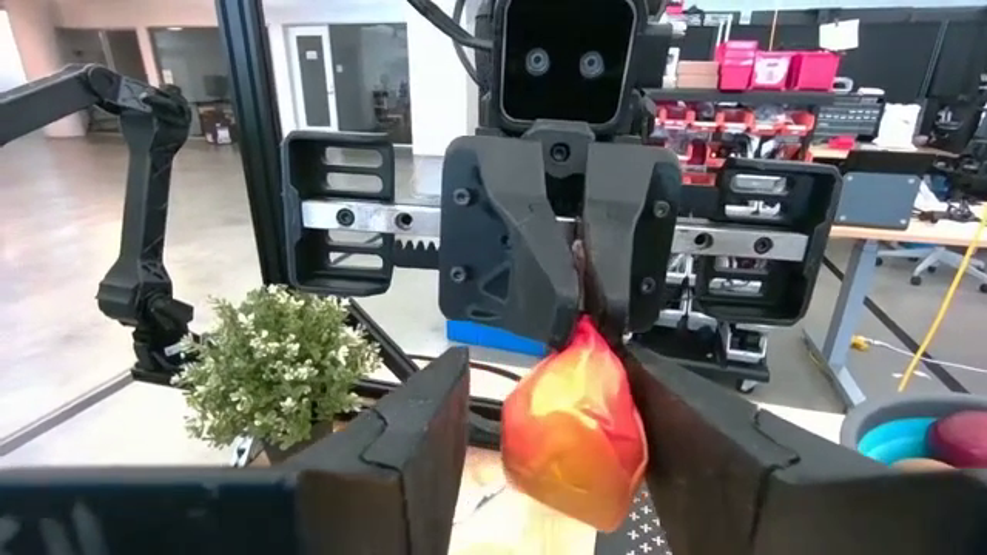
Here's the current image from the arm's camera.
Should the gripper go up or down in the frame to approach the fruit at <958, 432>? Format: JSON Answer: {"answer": "down"}
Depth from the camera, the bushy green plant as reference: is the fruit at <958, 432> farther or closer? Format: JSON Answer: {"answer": "closer"}
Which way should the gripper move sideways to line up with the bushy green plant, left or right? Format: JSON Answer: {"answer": "left"}
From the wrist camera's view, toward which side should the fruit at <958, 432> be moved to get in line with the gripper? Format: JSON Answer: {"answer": "left"}
